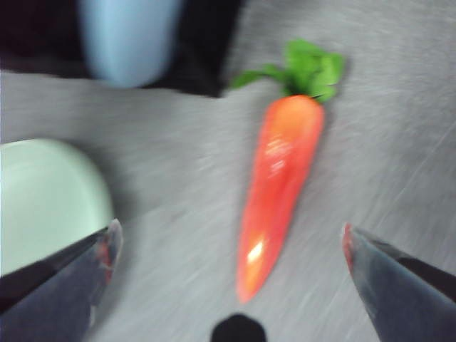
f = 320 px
Horizontal direction for moving the green plate at <55, 199> to the carrot at <292, 127>? (left/right)
Format: JSON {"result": "right"}
Would the gripper's fingertips pass the carrot at <292, 127> on a forward move of 0.046 m? Format: JSON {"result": false}
Would the fingertips overshoot the level of the green plate at <55, 199> were the gripper moved 0.059 m forward along its axis? Format: JSON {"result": false}
With respect to the green plate at <55, 199>, does the carrot at <292, 127> appear down or up in the frame? Format: JSON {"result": "up"}
